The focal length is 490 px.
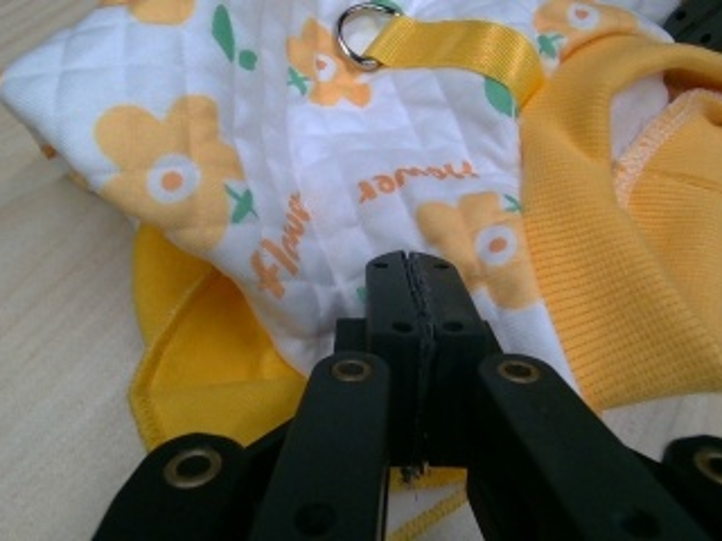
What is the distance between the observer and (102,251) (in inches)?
5.09

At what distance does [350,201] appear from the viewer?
11.8cm

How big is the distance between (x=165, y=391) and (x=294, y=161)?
0.061 metres

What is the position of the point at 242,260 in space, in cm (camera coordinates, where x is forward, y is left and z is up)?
(8.9, 2.2, 0.2)

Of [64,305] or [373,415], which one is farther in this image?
[64,305]

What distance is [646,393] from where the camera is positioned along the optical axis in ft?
0.289

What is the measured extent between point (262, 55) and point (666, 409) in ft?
0.431

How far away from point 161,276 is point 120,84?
0.040 m

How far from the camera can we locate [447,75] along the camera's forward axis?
0.135 m

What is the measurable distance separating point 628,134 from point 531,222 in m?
0.044

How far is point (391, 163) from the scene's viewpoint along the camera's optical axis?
124 mm

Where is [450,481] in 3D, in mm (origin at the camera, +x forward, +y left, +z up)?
(89, -16, -39)

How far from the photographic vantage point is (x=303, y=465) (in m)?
0.055

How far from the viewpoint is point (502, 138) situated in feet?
0.387

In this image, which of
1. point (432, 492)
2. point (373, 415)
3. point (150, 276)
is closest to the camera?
point (373, 415)

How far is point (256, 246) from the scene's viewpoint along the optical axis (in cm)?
9.0

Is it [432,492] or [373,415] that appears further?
[432,492]
